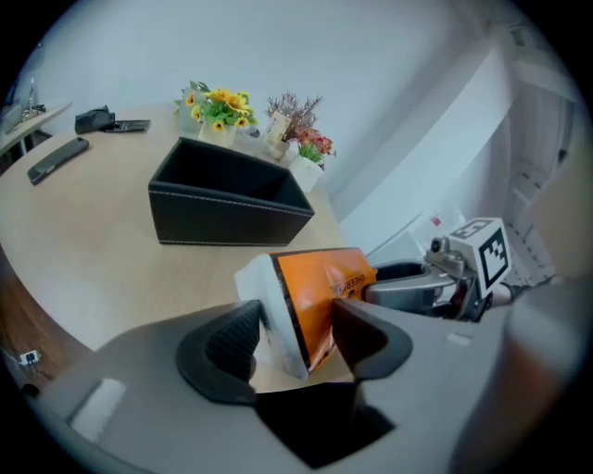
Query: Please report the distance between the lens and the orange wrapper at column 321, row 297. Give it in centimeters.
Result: 10 cm
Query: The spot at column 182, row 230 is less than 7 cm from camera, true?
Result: No
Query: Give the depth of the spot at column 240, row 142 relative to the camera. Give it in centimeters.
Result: 48 cm
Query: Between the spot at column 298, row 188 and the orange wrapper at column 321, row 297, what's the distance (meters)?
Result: 0.19 m
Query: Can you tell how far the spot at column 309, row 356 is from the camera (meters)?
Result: 0.08 m
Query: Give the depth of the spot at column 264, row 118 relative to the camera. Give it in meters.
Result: 0.69 m
